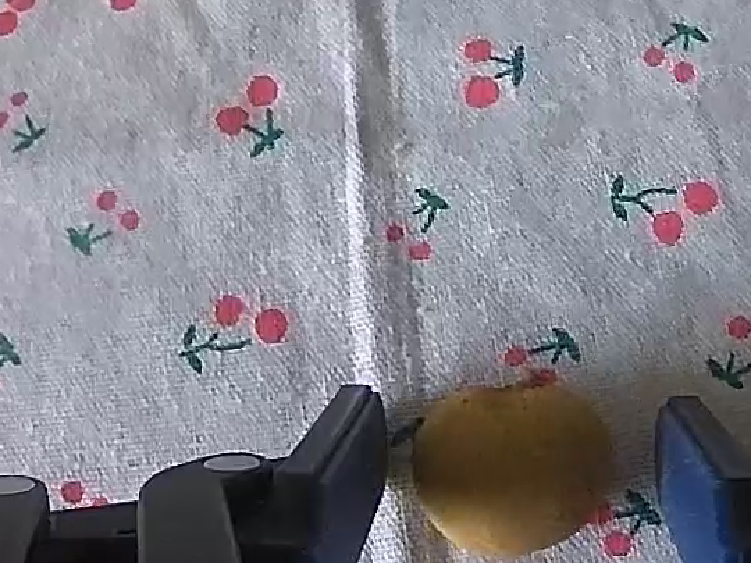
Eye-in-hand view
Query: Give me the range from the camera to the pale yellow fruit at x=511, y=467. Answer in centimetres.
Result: Depth: 14.2 centimetres.
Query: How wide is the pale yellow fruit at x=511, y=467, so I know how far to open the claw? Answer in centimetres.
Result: I'd put it at 2.9 centimetres.
